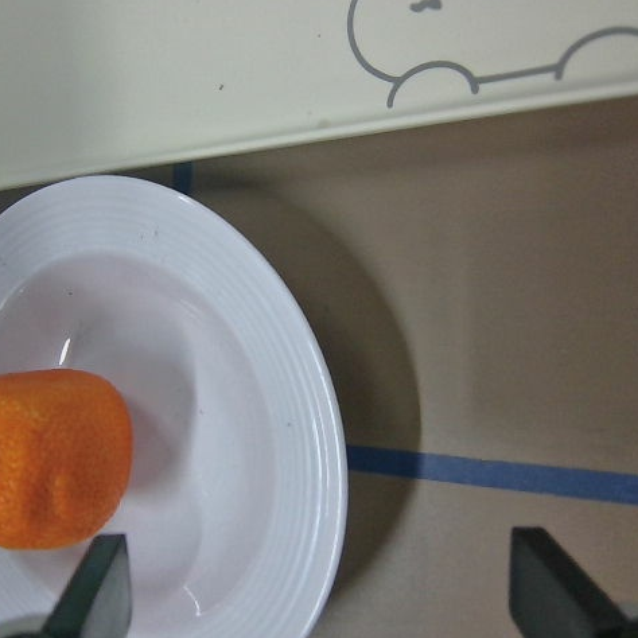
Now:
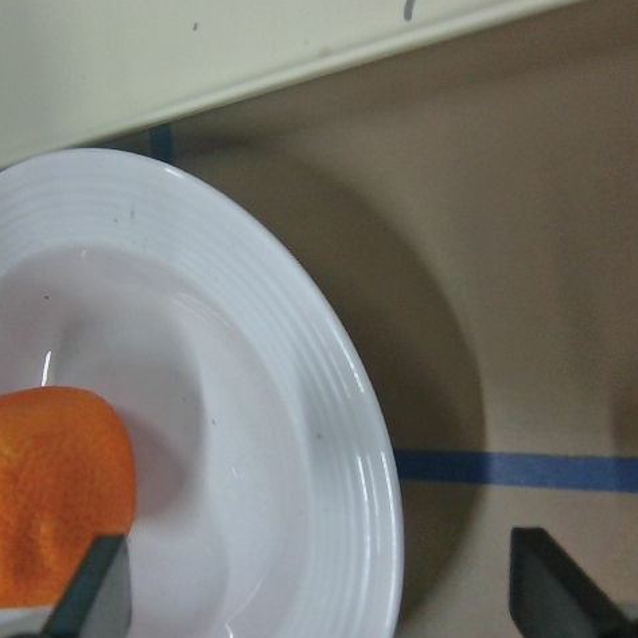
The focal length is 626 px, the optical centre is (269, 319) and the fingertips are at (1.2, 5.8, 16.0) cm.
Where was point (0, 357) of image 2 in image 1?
[24, 340]
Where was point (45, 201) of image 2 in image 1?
[81, 215]
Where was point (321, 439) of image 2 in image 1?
[290, 427]
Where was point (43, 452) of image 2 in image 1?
[65, 419]
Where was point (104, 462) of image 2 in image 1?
[110, 434]
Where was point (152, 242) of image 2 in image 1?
[169, 258]
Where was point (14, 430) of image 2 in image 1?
[42, 398]
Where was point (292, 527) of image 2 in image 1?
[259, 500]
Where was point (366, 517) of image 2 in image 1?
[319, 491]
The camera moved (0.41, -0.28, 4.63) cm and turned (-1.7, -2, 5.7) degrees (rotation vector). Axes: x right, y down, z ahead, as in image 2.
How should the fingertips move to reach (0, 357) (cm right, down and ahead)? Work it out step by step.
Match in image 1: (24, 340)
Lens distortion: small
Corrected for the turn = (24, 340) rotated by (1.7, 2, -5.7) degrees = (51, 344)
Parallax in x = 51 - 0 = 51 px
Pixels from centre = 51 - 269 = -218 px
Depth = (focal length * move right - pixels from centre * move ahead) / parallax = (626 * 0.41 - (-218) * 4.63) / 51 = (256.66 - (-1009.34)) / 51 = 1266 / 51 = 24.8 cm
Right of the camera = (x - centre x) * depth / focal length = (0 - 269) * 24.8 / 626 = -10.7 cm
Down from the camera = (y - centre y) * depth / focal length = (357 - 319) * 24.8 / 626 = 1.5 cm
Offset = (right, down, depth) - fingertips = (-10.7, 1.5, 24.8) - (1.2, 5.8, 16.0) = (-11.9, -4.3, 8.8) cm
If I closed now, would that point be between the fingertips? no
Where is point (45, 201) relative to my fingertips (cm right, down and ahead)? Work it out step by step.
Match in image 1: (81, 215)
Lens distortion: small
Corrected for the turn = (81, 215) rotated by (1.7, 2, -5.7) degrees = (93, 215)
Parallax in x = 93 - 45 = 48 px
Pixels from centre = 93 - 269 = -176 px
Depth = (focal length * move right - pixels from centre * move ahead) / parallax = (626 * 0.41 - (-176) * 4.63) / 48 = (256.66 - (-814.88)) / 48 = 1071.54 / 48 = 22.3 cm
Right of the camera = (x - centre x) * depth / focal length = (45 - 269) * 22.3 / 626 = -8.0 cm
Down from the camera = (y - centre y) * depth / focal length = (201 - 319) * 22.3 / 626 = -4.2 cm
Offset = (right, down, depth) - fingertips = (-8.0, -4.2, 22.3) - (1.2, 5.8, 16.0) = (-9.2, -10.0, 6.3) cm
If I closed now, would that point be between the fingertips? no
